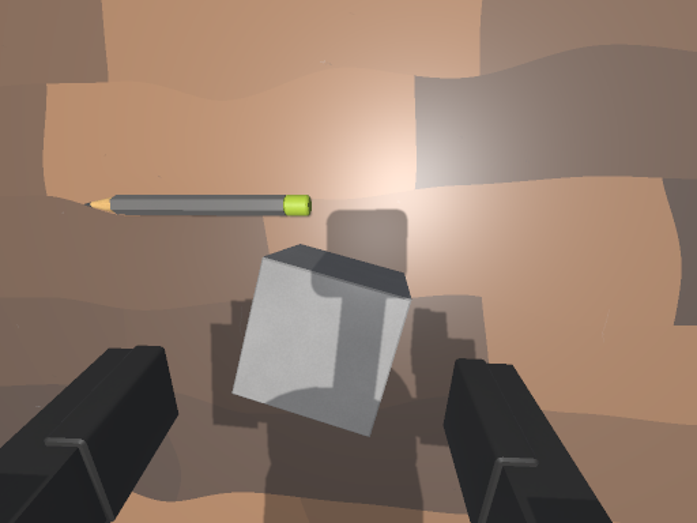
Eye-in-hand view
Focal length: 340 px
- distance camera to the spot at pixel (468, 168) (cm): 15.3
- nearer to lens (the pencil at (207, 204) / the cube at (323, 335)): cube
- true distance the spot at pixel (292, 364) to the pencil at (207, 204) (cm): 8.8
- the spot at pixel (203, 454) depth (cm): 18.9
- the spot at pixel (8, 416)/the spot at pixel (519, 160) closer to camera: spot at pixel (519, 160)
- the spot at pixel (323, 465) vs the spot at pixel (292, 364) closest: spot at pixel (292, 364)
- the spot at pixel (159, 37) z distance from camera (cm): 16.0
